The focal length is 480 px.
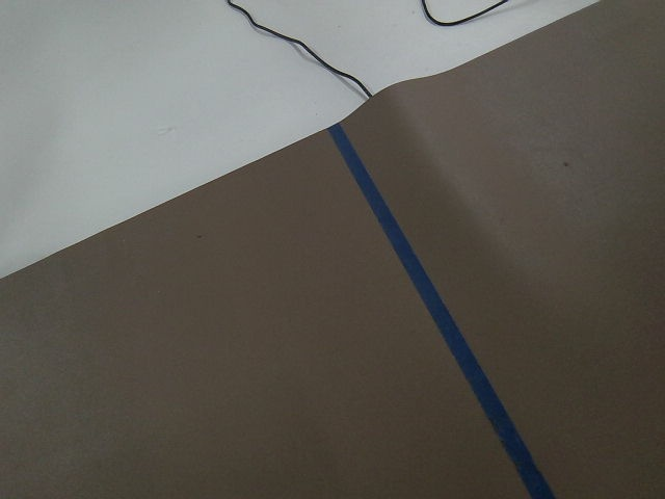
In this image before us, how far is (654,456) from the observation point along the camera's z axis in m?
0.232

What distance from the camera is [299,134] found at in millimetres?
510

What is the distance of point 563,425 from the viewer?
246 mm

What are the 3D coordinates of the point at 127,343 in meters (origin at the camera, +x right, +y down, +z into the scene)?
(-0.138, 0.061, 0.324)

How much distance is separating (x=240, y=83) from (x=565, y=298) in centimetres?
44.0

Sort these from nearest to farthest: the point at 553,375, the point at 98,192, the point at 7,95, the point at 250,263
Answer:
the point at 553,375
the point at 250,263
the point at 98,192
the point at 7,95

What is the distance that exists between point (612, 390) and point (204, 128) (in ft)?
1.523

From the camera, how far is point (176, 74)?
0.599 m

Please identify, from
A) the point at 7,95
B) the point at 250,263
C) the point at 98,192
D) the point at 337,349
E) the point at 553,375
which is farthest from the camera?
the point at 7,95

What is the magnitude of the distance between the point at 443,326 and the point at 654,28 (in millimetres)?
275

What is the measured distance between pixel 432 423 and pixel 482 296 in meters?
0.079

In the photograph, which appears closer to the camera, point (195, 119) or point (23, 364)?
point (23, 364)

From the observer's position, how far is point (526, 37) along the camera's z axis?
37.1cm

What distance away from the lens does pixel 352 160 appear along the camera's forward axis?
351 mm

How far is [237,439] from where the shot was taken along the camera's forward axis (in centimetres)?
27.9

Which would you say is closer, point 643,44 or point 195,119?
point 643,44

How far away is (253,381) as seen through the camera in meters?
0.293

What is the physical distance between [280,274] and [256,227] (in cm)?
4.4

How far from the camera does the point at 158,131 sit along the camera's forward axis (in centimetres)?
55.8

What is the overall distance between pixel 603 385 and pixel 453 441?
0.083 meters

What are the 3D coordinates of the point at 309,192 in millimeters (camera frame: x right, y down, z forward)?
(-17, -43, 347)

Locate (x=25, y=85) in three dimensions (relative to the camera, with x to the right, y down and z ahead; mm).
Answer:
(-418, -227, 654)

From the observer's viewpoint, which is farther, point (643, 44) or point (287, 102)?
point (287, 102)
